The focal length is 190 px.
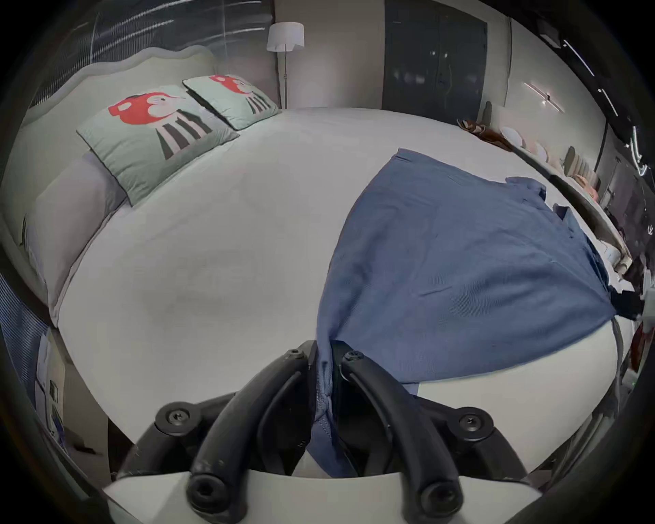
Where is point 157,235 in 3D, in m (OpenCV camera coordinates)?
(-0.240, -0.037, 0.202)

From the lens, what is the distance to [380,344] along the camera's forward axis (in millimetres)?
126

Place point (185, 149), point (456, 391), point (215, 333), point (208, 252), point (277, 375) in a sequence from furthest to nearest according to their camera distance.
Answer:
point (185, 149) → point (208, 252) → point (215, 333) → point (456, 391) → point (277, 375)

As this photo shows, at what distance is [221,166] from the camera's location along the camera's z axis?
0.336 m

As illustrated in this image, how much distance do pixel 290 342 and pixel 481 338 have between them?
0.149 m

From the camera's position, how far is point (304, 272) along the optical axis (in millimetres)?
165

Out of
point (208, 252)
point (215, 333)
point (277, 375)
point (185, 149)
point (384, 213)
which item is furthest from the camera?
point (185, 149)

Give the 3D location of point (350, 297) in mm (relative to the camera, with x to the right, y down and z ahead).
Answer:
(17, 28, 148)

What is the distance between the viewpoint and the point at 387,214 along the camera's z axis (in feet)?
0.684

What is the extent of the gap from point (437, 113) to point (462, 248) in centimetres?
302.3

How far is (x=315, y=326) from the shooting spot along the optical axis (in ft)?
0.442

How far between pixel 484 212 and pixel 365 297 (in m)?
0.227

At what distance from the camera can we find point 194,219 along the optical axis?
21.9 centimetres

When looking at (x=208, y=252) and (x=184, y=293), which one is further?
(x=208, y=252)

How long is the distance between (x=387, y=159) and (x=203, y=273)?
34.5 cm

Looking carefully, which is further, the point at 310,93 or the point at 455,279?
the point at 310,93

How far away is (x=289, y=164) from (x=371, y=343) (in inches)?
12.14

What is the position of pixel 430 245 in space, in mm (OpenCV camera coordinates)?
(104, -16, 179)

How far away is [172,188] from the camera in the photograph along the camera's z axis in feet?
0.977

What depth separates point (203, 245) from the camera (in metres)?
0.188

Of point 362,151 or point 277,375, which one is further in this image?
point 362,151

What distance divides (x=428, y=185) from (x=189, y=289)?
0.330m

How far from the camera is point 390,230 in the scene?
0.193 metres
